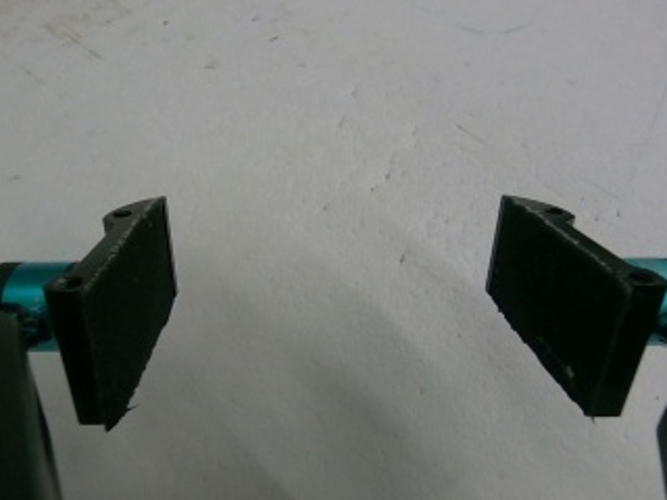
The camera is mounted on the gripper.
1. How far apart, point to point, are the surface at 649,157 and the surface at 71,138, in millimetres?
220 mm
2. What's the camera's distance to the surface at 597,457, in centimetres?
12.2 cm
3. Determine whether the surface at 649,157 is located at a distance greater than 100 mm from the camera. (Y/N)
Y
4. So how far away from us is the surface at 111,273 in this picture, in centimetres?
7.3 cm
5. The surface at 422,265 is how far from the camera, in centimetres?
14.2 cm
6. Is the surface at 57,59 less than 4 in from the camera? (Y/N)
N
